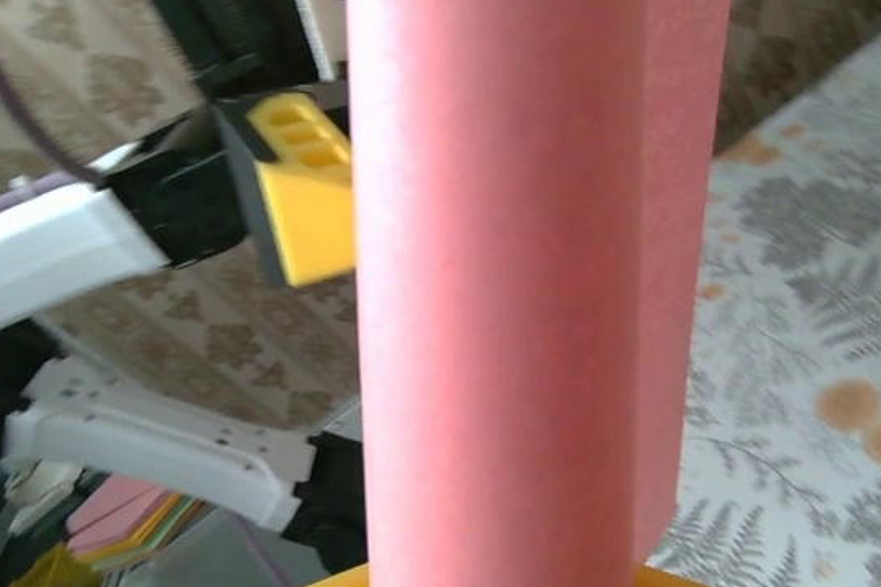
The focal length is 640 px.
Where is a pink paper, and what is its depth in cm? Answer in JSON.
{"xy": [499, 50], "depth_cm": 4.2}
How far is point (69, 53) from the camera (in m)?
0.603
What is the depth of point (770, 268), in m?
0.554
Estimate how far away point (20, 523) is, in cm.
119.7
